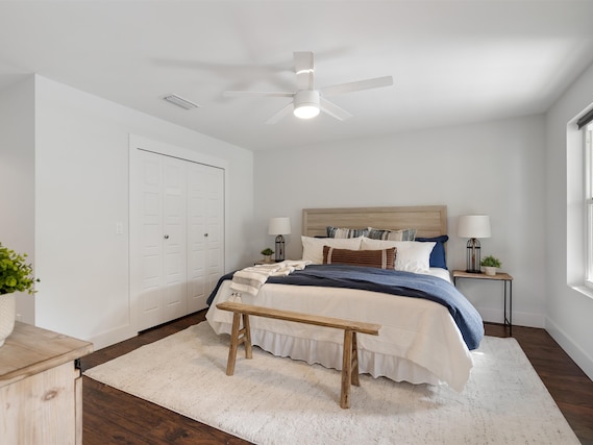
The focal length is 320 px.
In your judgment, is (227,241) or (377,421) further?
(227,241)

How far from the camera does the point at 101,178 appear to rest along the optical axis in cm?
301

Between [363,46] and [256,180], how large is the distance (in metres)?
3.37

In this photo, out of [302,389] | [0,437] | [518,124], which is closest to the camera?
[0,437]

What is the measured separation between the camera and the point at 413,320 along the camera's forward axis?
2.30 metres

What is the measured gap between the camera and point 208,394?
7.11 ft

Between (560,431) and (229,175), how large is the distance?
14.1ft

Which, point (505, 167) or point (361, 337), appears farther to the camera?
point (505, 167)

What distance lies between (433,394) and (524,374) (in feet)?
2.83

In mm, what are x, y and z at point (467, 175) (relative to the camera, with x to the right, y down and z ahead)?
(2101, -580, 3998)

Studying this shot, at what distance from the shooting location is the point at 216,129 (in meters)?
4.03

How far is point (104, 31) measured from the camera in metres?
1.96

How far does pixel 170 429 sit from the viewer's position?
5.96 feet

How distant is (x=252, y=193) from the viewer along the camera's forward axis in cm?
535

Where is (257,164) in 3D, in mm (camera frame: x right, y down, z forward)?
(-657, -983, 5297)

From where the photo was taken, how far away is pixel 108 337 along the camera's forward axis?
120 inches

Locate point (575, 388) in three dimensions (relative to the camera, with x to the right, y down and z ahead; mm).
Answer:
(1979, 1177, 2335)

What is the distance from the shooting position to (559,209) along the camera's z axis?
128 inches

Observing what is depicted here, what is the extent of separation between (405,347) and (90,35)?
301 centimetres

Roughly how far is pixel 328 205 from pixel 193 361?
9.46 ft

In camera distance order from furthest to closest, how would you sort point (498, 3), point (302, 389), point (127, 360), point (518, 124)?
point (518, 124)
point (127, 360)
point (302, 389)
point (498, 3)

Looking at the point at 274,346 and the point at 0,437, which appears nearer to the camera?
the point at 0,437

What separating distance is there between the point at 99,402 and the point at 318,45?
111 inches
